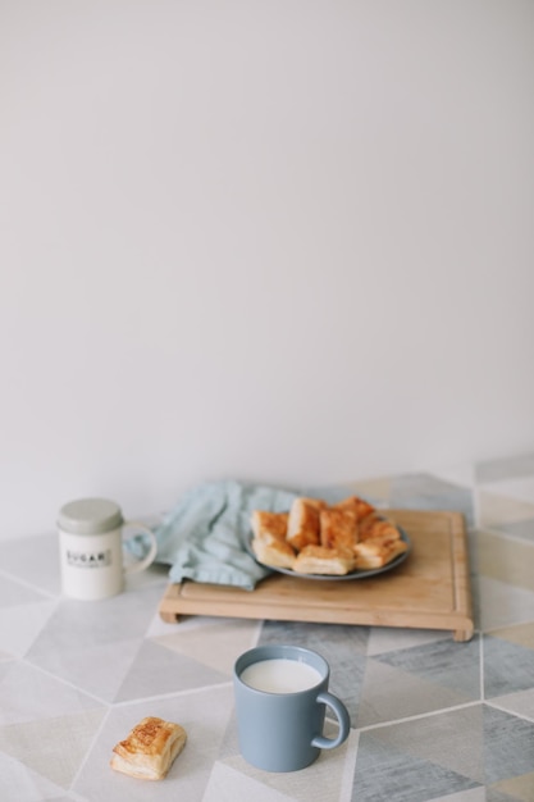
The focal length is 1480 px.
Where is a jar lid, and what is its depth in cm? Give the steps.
Pixel: (90, 516)
Opposite edges: (58, 519), (122, 514)
Apparent size = sqrt((122 - 58)^2 + (519 - 514)^2) = 64 px
Real size: about 7.6 cm
Distance from the camera = focal length * real size / apparent size = 1480 * 7.6 / 64 = 175.8 cm
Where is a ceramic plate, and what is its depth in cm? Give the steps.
Pixel: (334, 575)
Opposite edges: (259, 564), (405, 559)
Apparent size = sqrt((405 - 259)^2 + (564 - 559)^2) = 146 px
Real size: about 16.7 cm
Distance from the camera = focal length * real size / apparent size = 1480 * 16.7 / 146 = 169.3 cm
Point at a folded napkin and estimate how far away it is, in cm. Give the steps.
Pixel: (217, 532)
Opposite edges: (169, 572), (278, 488)
Apparent size = sqrt((278 - 169)^2 + (572 - 488)^2) = 138 px
Real size: about 17.2 cm
Distance from the camera = focal length * real size / apparent size = 1480 * 17.2 / 138 = 184.5 cm
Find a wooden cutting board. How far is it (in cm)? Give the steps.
Pixel: (359, 600)
Opposite edges: (159, 613), (466, 574)
Apparent size = sqrt((466 - 159)^2 + (613 - 574)^2) = 309 px
Real size: about 35.5 cm
Distance from the camera = focal length * real size / apparent size = 1480 * 35.5 / 309 = 170.0 cm
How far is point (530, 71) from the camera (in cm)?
198.5
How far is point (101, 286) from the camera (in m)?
1.868
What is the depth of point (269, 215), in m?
1.920
